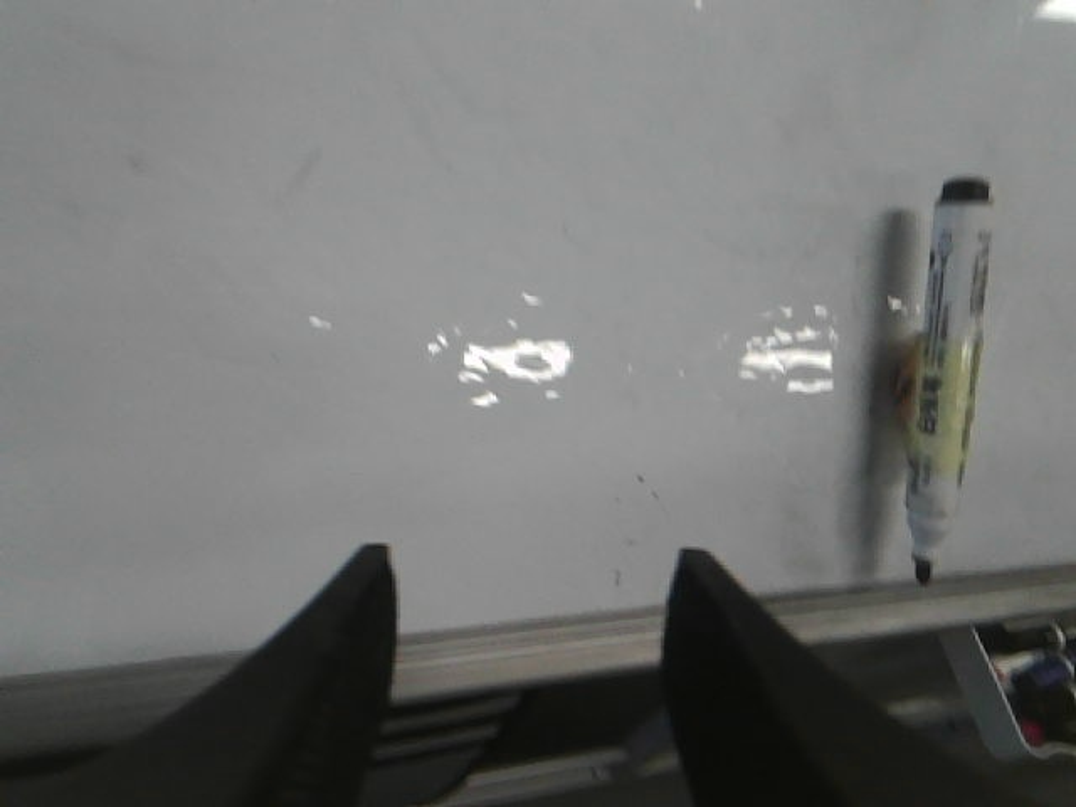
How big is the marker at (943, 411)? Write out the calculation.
Physical span ~ 12.8 cm
Edge pixels: (924, 582), (969, 178)
Apparent span = sqrt((969 - 924)**2 + (582 - 178)**2) = 406 px
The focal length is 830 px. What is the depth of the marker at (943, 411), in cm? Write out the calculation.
Depth = focal length * physical span / apparent span = 830 * 12.8 / 406 = 26.2 cm
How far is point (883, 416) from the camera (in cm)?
26.8
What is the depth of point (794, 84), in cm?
24.2
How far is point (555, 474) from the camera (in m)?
0.231
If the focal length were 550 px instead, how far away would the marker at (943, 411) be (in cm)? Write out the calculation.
Depth = focal length * physical span / apparent span = 550 * 12.8 / 406 = 17.3 cm
